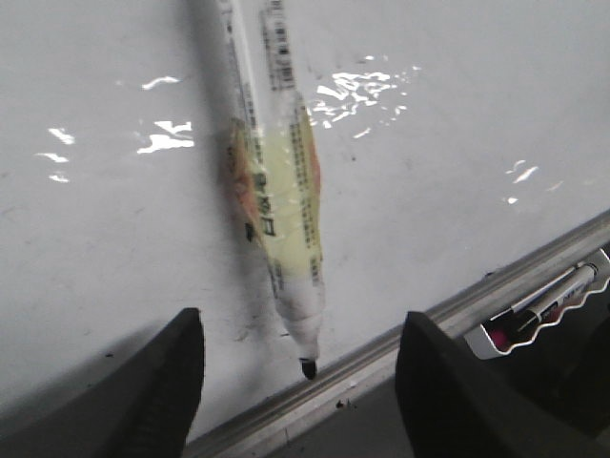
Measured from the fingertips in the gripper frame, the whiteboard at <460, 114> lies 0.067 metres right, 0.040 metres up and 0.103 metres forward.
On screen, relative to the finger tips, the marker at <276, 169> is higher.
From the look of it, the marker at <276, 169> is 0.125 metres from the camera.
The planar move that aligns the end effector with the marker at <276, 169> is 0.007 metres left and 0.038 metres up.
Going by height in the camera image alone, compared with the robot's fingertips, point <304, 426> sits lower.
